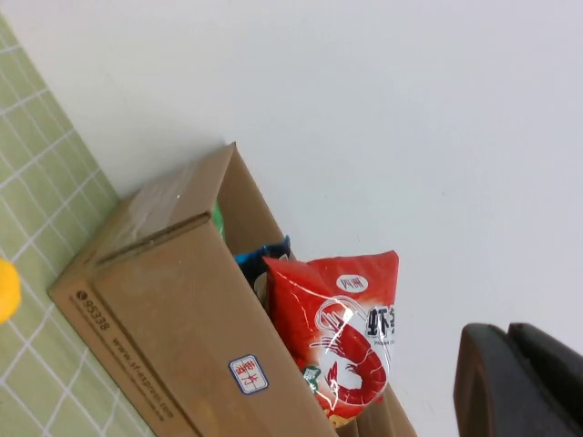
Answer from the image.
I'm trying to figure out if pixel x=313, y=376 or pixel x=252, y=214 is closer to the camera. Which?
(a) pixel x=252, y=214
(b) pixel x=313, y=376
b
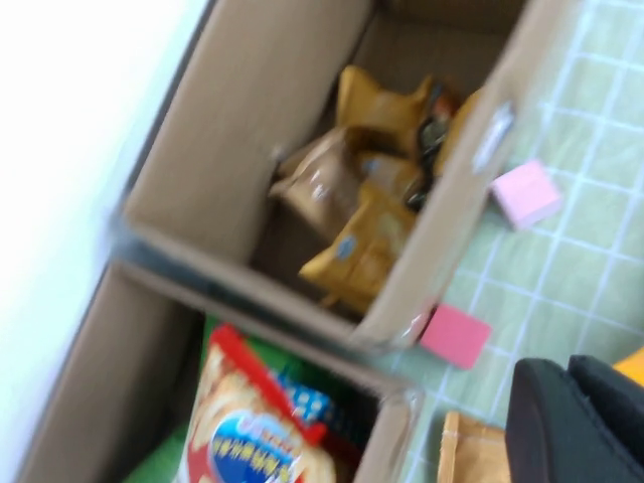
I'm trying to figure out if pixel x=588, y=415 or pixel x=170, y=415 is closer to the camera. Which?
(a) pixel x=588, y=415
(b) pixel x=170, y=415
a
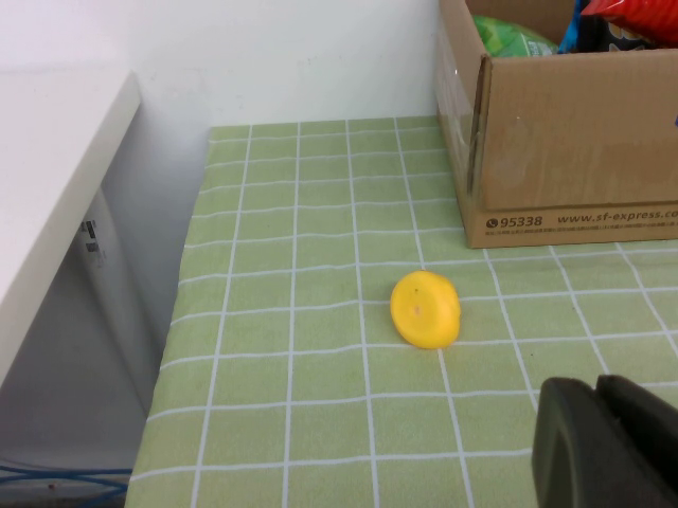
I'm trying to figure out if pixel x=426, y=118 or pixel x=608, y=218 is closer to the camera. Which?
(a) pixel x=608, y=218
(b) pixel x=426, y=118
a
